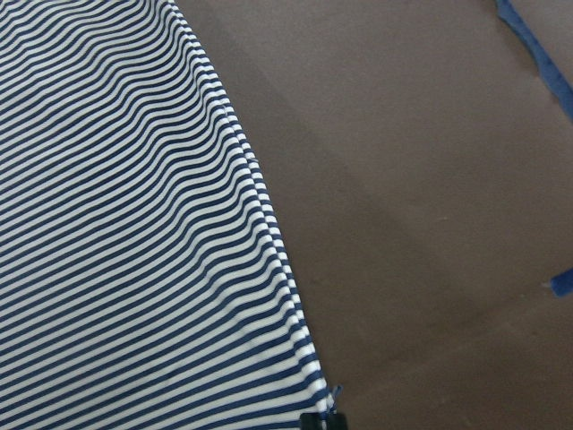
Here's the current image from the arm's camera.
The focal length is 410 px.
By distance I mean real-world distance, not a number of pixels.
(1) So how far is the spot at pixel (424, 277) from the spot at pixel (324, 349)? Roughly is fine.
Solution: 7 centimeters
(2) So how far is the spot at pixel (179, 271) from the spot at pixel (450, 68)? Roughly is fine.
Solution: 19 centimeters
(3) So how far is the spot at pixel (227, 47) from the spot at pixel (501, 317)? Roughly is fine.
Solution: 22 centimeters
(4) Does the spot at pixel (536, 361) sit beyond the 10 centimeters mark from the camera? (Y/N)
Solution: Y
